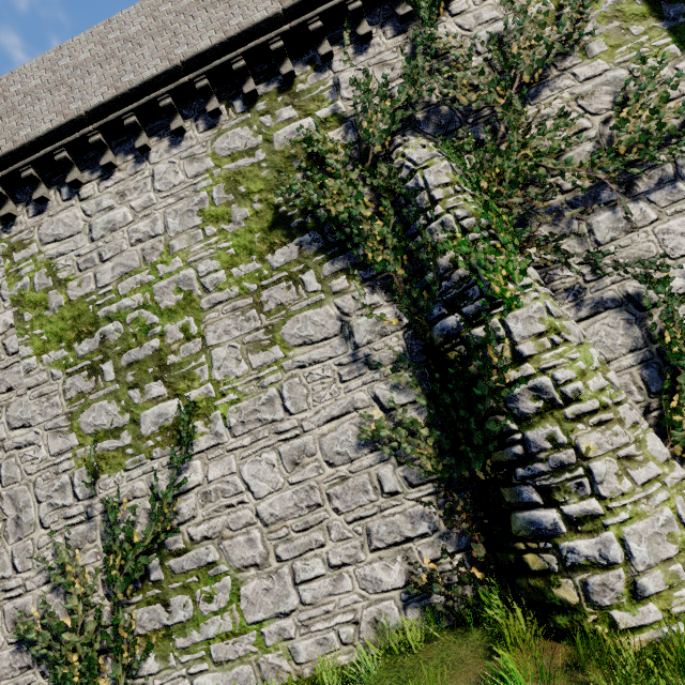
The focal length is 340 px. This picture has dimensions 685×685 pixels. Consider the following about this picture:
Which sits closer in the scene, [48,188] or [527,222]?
[527,222]

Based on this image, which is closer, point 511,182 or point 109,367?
point 511,182

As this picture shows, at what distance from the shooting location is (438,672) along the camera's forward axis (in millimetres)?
4625

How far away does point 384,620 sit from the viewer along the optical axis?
6035 mm

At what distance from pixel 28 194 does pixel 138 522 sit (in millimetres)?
8855

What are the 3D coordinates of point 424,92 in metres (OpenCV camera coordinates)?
(1.73, -5.29, 7.25)

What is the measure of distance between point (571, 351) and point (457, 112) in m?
5.64

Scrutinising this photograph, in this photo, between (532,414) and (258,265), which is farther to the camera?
(258,265)

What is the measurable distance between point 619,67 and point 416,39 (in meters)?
4.21

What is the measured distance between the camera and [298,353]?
7.10m

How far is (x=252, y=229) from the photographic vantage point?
777 centimetres

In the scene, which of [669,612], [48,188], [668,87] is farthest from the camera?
[48,188]

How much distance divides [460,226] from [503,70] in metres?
4.16

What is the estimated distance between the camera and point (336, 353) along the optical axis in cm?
697

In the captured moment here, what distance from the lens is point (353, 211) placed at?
6.94m

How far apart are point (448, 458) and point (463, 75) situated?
7.69m

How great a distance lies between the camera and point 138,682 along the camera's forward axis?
21.4 feet

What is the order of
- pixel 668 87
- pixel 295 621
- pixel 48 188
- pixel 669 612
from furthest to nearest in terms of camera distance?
pixel 48 188, pixel 668 87, pixel 295 621, pixel 669 612

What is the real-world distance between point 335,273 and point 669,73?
7764 mm

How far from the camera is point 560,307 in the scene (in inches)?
230

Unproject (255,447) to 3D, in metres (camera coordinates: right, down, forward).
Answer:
(-1.76, 2.13, 6.91)

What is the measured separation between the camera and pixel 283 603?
20.8 ft

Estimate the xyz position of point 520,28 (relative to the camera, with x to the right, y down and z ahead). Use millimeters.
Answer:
(3650, -6435, 7016)
